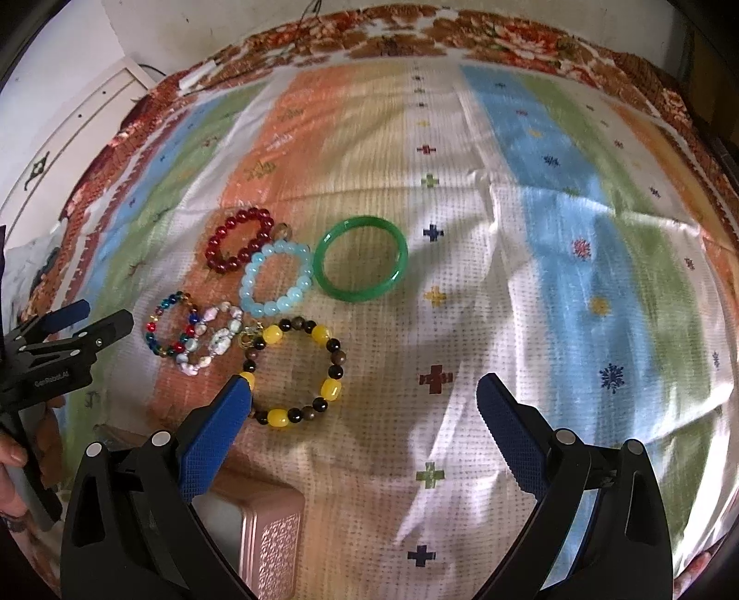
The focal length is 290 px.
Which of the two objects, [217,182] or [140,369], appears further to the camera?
[217,182]

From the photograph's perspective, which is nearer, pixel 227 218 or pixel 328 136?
pixel 227 218

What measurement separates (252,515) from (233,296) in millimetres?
174

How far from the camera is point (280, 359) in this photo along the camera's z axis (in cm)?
19.0

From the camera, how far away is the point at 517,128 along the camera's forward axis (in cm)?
26.8

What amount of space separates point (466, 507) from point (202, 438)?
14.5 centimetres

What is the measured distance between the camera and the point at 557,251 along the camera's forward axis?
0.642 feet

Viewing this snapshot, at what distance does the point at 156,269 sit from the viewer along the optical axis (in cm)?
24.8

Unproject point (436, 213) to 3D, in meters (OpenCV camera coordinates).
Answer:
(0.056, -0.073, 0.221)

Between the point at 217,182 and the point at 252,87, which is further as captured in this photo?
the point at 252,87

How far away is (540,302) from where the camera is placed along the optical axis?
179 mm

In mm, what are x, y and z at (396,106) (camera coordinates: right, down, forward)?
(38, -261, 312)

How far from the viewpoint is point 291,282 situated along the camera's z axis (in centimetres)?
21.6

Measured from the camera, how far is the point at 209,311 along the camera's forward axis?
21.1 centimetres

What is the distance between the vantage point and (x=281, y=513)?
0.11 meters

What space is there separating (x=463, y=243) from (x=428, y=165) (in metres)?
0.10

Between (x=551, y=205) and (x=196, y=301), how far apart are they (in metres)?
0.33
